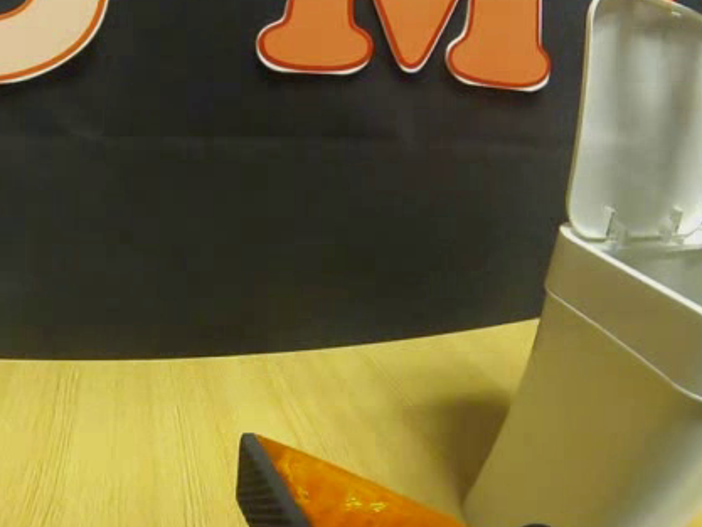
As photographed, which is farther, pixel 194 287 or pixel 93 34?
pixel 194 287

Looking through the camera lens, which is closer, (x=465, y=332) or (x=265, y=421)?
(x=265, y=421)

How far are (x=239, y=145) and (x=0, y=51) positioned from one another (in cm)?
25.8

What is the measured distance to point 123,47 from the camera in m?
0.42

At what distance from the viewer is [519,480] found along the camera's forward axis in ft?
1.34

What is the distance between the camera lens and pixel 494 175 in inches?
25.79

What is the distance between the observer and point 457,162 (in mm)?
625

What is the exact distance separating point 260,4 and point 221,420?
0.48 m

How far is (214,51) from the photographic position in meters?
0.46

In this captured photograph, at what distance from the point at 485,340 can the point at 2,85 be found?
2.331 feet

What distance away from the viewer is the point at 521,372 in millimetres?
700

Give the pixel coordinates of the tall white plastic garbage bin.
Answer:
(628, 406)

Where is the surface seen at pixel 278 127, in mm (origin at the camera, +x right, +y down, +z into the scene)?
(-67, -153, 522)

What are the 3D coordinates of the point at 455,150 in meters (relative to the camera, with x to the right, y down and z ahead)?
(0.129, -0.140, 0.617)

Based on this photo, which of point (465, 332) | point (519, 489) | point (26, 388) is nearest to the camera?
point (519, 489)

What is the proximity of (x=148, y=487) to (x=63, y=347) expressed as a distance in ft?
0.77

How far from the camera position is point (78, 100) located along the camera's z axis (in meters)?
0.43

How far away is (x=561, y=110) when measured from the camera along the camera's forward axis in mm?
650
